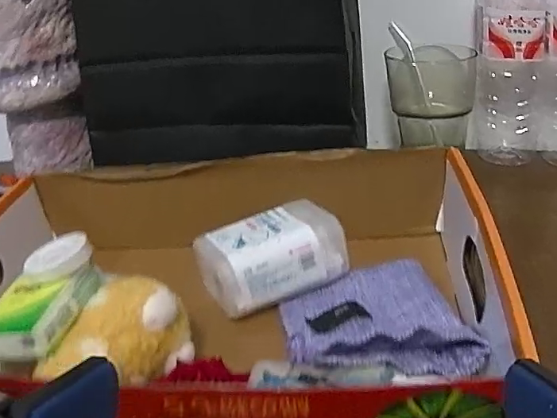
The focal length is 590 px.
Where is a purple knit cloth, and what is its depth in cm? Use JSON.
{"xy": [379, 315], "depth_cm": 34.6}
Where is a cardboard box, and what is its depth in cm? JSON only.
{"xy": [419, 204], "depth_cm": 42.4}
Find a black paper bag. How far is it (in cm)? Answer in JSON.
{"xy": [215, 10], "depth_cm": 46.6}
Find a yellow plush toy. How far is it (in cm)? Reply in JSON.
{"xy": [132, 323], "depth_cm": 28.5}
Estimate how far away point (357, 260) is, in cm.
41.7
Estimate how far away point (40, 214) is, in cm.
43.8
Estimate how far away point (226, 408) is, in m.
0.223
